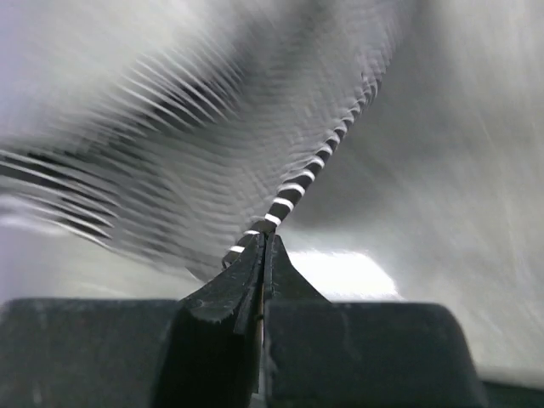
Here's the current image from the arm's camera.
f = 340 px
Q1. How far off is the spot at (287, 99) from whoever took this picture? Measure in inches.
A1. 16.1 inches, roughly.

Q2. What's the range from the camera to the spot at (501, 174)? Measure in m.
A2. Somewhere near 0.316 meters.

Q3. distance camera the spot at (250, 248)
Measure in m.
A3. It's about 0.125 meters away.

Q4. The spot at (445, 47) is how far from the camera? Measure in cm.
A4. 33.8 centimeters.

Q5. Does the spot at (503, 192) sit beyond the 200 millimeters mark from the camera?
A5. Yes.

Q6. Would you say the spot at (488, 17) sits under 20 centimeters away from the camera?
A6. No.

